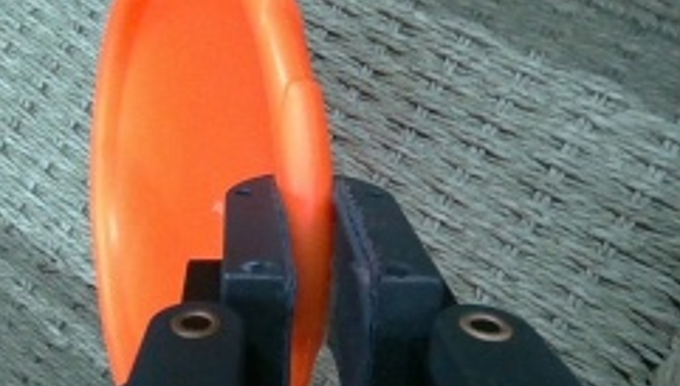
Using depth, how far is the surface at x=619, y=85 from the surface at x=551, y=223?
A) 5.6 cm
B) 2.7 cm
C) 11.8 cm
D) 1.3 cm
A
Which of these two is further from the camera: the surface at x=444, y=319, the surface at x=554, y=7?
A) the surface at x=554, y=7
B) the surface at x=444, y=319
A
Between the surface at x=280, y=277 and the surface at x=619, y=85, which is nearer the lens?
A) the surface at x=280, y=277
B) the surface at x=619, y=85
A
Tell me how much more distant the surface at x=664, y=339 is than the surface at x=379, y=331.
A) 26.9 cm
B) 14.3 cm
B
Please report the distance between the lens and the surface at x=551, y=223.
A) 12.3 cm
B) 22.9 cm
B
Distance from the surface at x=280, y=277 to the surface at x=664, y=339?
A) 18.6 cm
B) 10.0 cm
A
